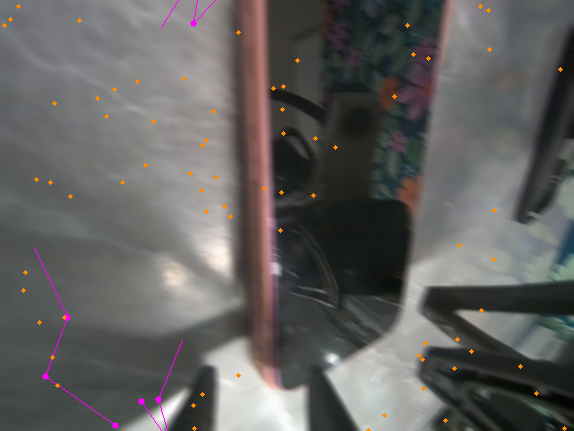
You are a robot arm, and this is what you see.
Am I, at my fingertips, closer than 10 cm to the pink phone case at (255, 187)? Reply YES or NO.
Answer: YES.
